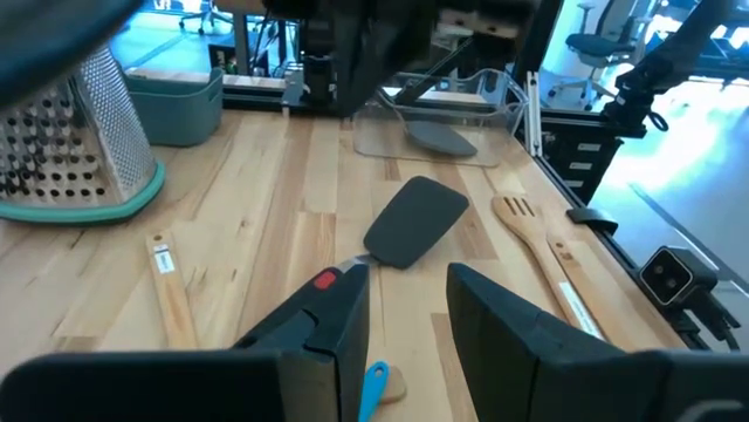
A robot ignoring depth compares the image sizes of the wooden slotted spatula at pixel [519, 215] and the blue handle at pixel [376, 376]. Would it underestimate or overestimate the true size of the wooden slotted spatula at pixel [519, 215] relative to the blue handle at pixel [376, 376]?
underestimate
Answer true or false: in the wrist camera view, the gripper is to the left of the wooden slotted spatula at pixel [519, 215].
true
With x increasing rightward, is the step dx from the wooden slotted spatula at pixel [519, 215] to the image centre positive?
no
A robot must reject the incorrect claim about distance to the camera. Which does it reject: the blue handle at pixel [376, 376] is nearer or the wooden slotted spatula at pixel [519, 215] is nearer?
the wooden slotted spatula is nearer
